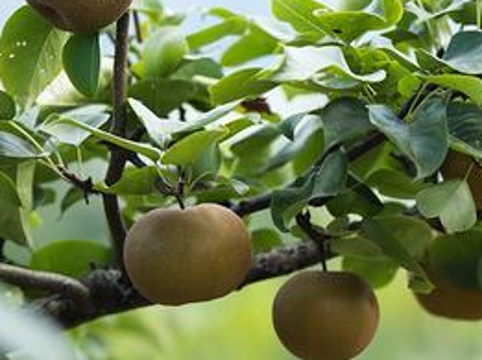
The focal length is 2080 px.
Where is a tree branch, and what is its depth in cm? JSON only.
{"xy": [119, 132], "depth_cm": 136.4}
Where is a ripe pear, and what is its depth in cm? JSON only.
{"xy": [187, 253], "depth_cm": 131.4}
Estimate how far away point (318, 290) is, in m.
1.396
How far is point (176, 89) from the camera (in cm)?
149.8
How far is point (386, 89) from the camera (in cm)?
134.4
